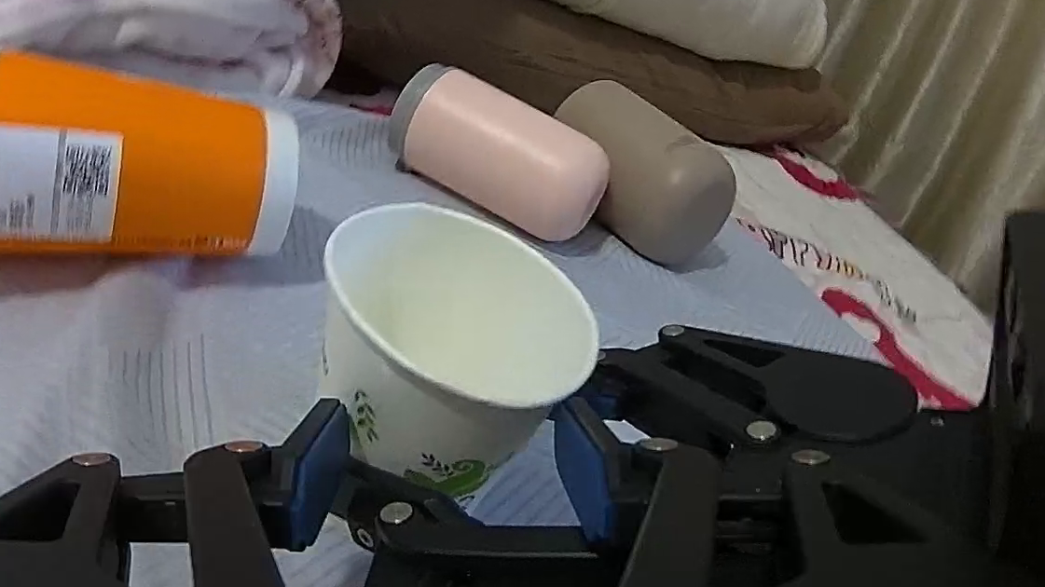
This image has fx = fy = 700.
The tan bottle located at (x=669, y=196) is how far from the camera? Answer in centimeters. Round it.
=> about 35 cm
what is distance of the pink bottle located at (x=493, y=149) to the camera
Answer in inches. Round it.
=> about 14 in
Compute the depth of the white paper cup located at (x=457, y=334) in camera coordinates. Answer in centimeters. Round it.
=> about 18 cm
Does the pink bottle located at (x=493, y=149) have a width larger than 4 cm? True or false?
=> true
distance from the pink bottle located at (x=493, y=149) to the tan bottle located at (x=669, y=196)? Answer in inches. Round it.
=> about 4 in
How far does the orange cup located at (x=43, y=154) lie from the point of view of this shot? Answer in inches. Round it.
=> about 8 in
